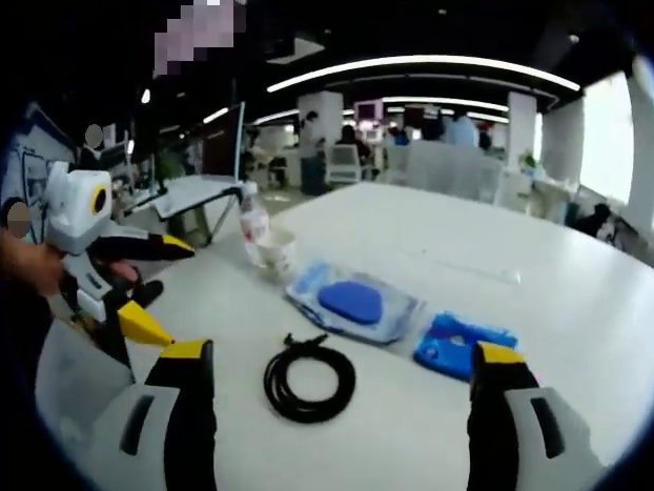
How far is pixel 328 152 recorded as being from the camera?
2848mm

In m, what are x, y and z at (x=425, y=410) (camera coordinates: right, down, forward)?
(0.106, 0.184, 0.179)

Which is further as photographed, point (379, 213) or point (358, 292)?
point (379, 213)

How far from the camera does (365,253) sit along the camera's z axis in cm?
49.6

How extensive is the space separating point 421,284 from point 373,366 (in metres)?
0.194

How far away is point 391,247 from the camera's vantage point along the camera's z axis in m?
0.510

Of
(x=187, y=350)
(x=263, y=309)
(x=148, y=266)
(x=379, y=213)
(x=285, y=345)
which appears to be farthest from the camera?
(x=148, y=266)

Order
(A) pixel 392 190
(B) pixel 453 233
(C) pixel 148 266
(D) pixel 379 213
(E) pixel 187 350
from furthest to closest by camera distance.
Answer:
1. (C) pixel 148 266
2. (A) pixel 392 190
3. (D) pixel 379 213
4. (B) pixel 453 233
5. (E) pixel 187 350

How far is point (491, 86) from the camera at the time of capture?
10.067 ft

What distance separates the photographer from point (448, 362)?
0.218 metres

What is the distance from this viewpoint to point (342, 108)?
16.758 feet

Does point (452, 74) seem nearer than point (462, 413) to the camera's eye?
No

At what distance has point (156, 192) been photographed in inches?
45.04

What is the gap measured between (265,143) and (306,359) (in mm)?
5737

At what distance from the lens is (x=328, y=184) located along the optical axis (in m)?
3.030

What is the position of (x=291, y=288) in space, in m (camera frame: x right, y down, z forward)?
(-0.061, 0.074, 0.376)

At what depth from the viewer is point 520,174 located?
1.984 metres

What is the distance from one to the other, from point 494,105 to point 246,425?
6523mm

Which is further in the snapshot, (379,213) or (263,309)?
(379,213)

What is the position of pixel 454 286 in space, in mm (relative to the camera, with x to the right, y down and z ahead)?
(238, 77, 364)

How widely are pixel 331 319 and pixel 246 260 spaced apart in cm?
27.9

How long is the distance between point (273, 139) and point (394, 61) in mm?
3420

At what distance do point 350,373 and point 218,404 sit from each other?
171mm
